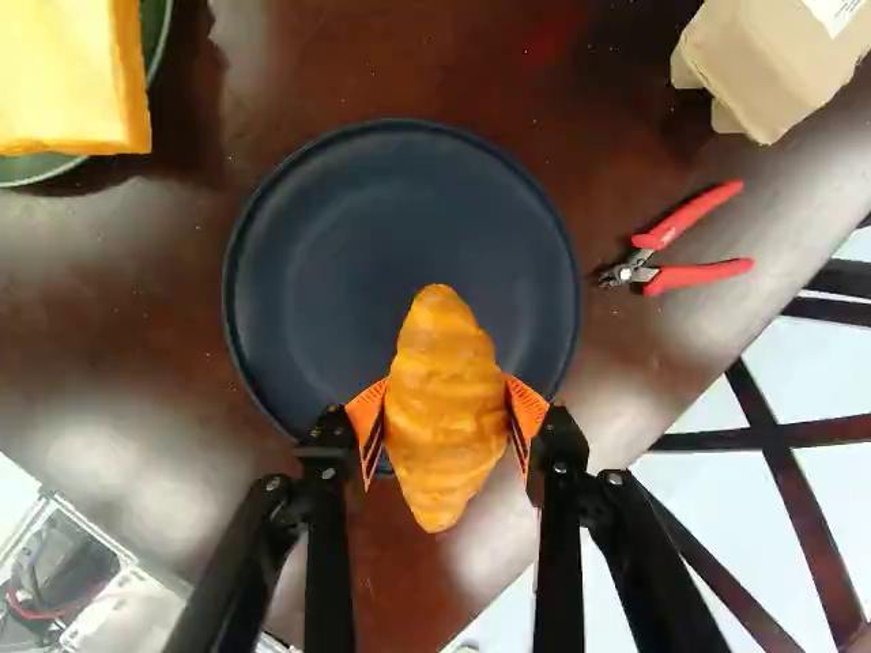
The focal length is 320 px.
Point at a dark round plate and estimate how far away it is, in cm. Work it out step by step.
Position in the image: (385, 210)
Edge pixels: (223, 296), (567, 242)
Size in the image = √((567 − 223)² + (296 − 242)²) = 348 px
True size ≈ 25.3 cm
Distance = focal length × true size / size in the image = 320 × 25.3 / 348 = 23.3 cm
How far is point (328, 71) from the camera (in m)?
0.226
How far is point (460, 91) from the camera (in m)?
0.231
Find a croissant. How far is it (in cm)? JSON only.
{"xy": [445, 418], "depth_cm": 15.2}
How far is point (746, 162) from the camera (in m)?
0.246
